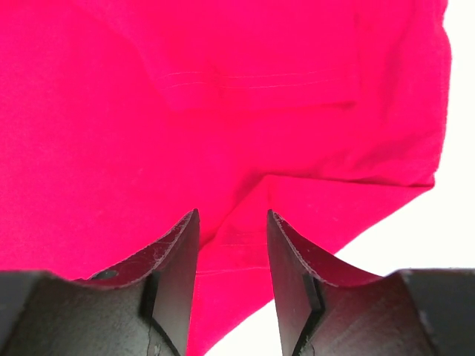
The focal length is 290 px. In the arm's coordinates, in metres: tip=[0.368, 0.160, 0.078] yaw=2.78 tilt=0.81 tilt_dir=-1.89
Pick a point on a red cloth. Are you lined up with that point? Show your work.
Red cloth: pixel (147, 111)
Spot straight below the gripper: (236, 202)
Gap right in the picture ≈ -0.062 m
Gap up in the picture ≈ 0.064 m
Picture right, in the arm's axes = (cos(yaw), sin(yaw)) = (cos(2.78), sin(2.78)) = (-0.935, 0.354)
Picture up, in the arm's axes = (-sin(yaw), cos(yaw)) = (-0.354, -0.935)
Move = gap right * picture right + gap up * picture up = -0.062 * (-0.935, 0.354) + 0.064 * (-0.354, -0.935) = (0.035, -0.082) m
Target = tip + move = (0.368, 0.160) + (0.035, -0.082) = (0.403, 0.078) m
Length of the move = sqrt(0.035^2 + (-0.082)^2) = 0.089 m
Lined up (within 0.02 m)? 0.089 >= 0.02, so no
